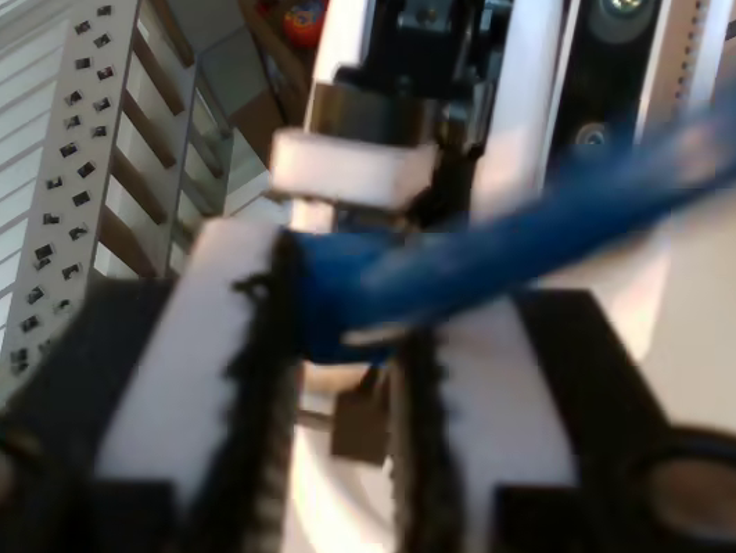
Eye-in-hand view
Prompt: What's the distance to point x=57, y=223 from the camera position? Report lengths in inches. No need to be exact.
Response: Point x=57, y=223 sits about 104 in away.

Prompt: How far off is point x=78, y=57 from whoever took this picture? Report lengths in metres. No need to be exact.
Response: Roughly 2.70 m.

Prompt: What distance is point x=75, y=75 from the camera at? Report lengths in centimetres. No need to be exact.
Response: Maybe 269 cm.

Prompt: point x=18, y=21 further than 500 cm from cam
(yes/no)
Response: no

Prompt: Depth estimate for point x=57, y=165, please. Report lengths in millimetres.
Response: Approximately 2666 mm.

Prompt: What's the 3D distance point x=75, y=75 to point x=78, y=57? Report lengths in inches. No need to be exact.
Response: My estimate is 2 in.

